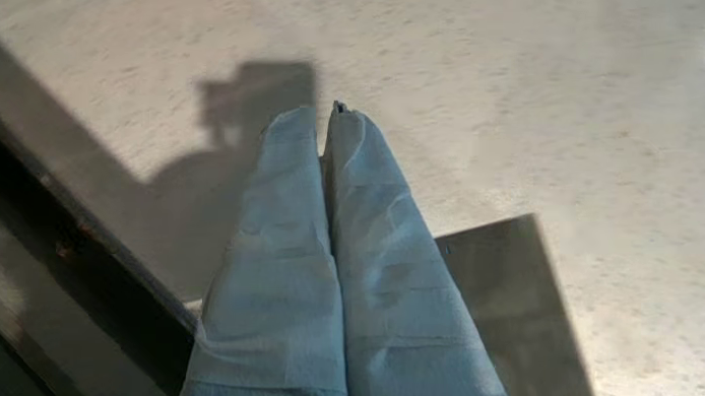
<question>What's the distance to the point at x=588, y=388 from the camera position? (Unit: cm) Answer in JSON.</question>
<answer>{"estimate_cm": 40.5}</answer>
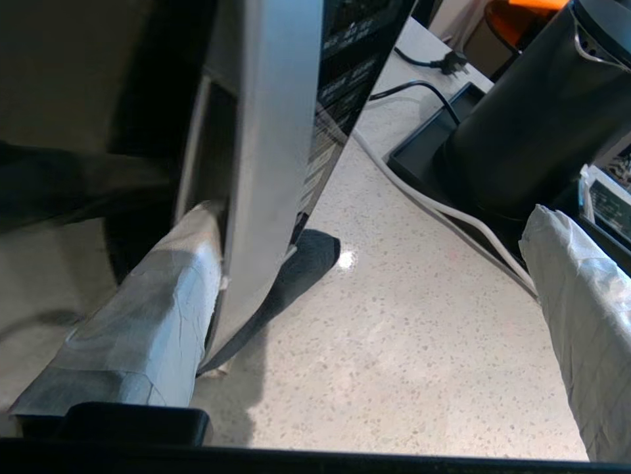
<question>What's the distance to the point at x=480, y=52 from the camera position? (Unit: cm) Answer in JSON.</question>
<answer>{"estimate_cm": 147.0}</answer>
